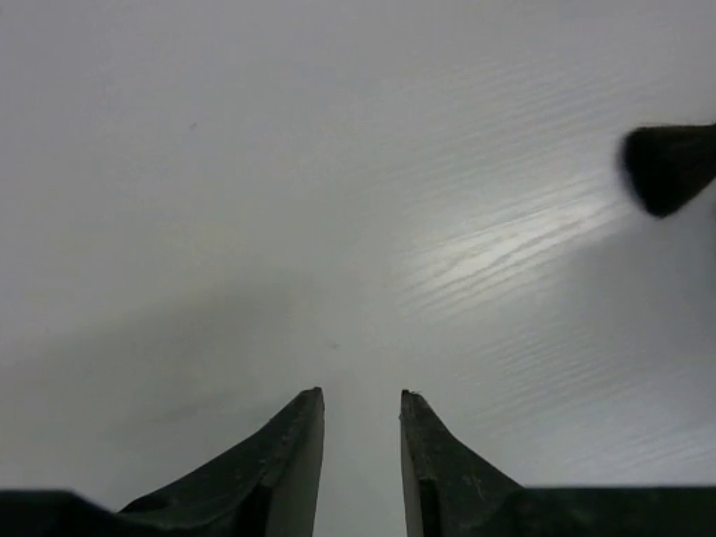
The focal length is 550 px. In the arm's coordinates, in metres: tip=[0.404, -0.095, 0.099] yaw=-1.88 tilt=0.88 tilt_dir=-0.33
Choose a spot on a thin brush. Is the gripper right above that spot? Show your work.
Thin brush: at (672, 160)
Spot straight below the gripper: (363, 377)
Gap right in the picture ≈ 0.129 m
Gap up in the picture ≈ 0.089 m
Picture right, in the arm's axes = (cos(yaw), sin(yaw)) = (cos(-1.88), sin(-1.88)) = (-0.304, -0.953)
Picture up, in the arm's axes = (-sin(yaw), cos(yaw)) = (0.953, -0.304)
Move = gap right × picture right + gap up × picture up = 0.129 × (-0.304, -0.953) + 0.089 × (0.953, -0.304) = (0.046, -0.150) m
Goal = tip + move = (0.404, -0.095) + (0.046, -0.150) = (0.450, -0.245) m
Distance to move = √(0.046² + (-0.150)²) = 0.157 m
Lined up (within 0.02 m)? 0.157 ≥ 0.02, so no
